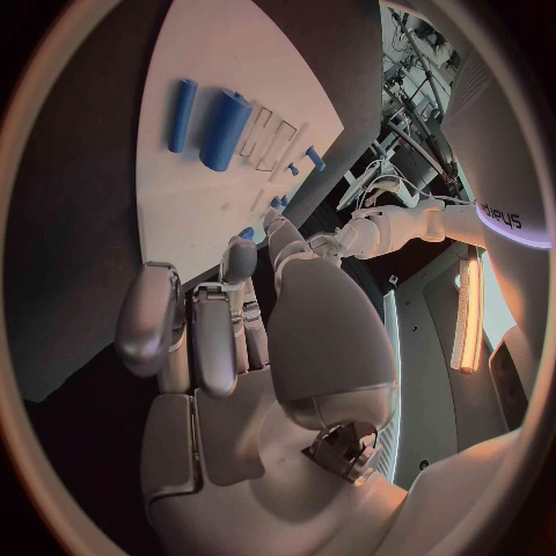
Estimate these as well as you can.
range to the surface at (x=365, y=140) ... 446 millimeters.
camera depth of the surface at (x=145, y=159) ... 93 millimeters.
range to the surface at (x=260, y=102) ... 124 millimeters.
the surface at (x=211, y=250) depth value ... 320 millimeters.
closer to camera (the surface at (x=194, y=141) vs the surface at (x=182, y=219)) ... The surface at (x=194, y=141).
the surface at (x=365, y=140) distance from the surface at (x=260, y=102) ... 555 millimeters.
